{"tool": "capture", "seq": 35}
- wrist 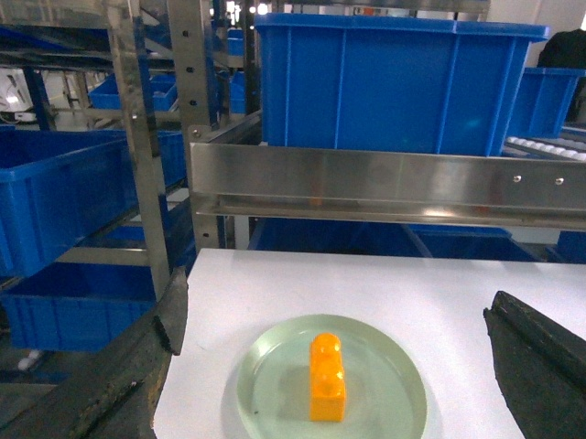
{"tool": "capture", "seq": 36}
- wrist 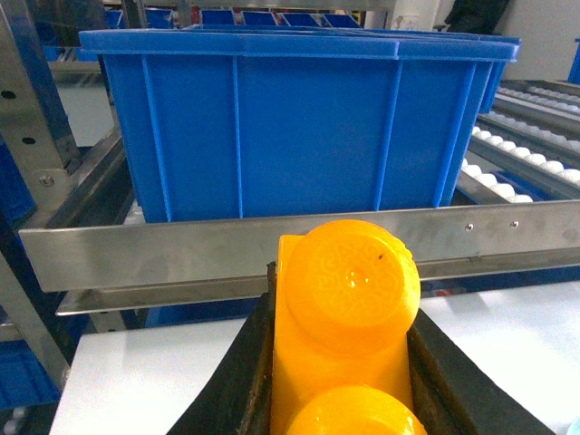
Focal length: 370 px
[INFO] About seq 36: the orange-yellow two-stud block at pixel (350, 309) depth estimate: 6.9 cm.
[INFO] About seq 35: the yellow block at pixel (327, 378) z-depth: 31.9 cm.
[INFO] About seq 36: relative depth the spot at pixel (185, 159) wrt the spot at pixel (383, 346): 24.3 cm.
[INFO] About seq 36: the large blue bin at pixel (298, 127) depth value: 31.7 cm.
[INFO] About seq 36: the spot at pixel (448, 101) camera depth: 32.7 cm.
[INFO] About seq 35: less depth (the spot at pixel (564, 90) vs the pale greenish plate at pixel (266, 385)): The pale greenish plate at pixel (266, 385).
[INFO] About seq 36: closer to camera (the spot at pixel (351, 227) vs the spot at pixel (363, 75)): The spot at pixel (351, 227).
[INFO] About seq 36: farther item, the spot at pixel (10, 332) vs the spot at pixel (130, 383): The spot at pixel (10, 332).
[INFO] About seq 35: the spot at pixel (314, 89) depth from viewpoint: 46.1 cm.
